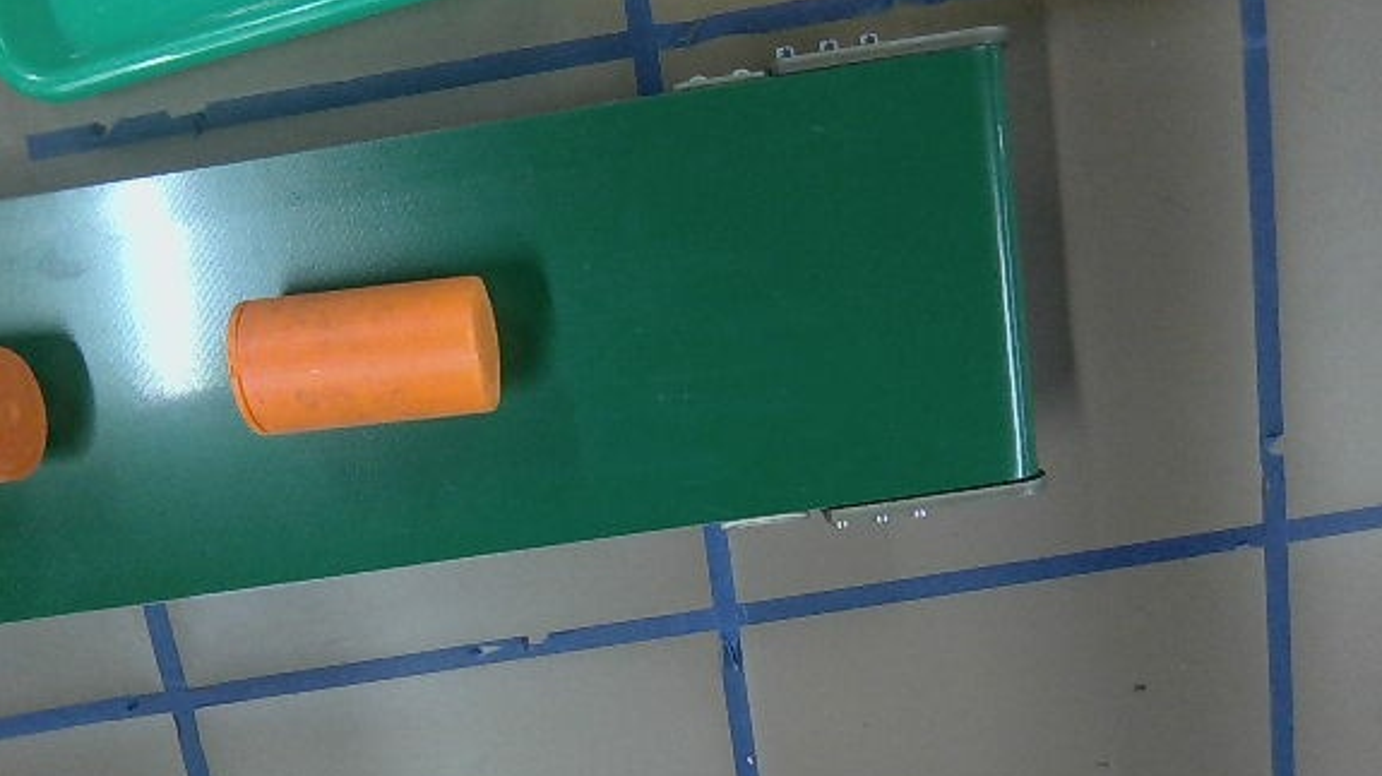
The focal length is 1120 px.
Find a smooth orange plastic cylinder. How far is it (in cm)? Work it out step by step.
Location: (392, 354)
Opposite edges: (233, 371), (498, 342)
Span in pixels = √((498 − 233)² + (371 − 342)²) = 267 px
True span ≈ 8.6 cm
Distance = focal length × true span / span in pixels = 1120 × 8.6 / 267 = 36.1 cm
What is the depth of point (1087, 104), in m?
0.439
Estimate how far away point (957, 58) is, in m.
0.368
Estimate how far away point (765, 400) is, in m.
0.392
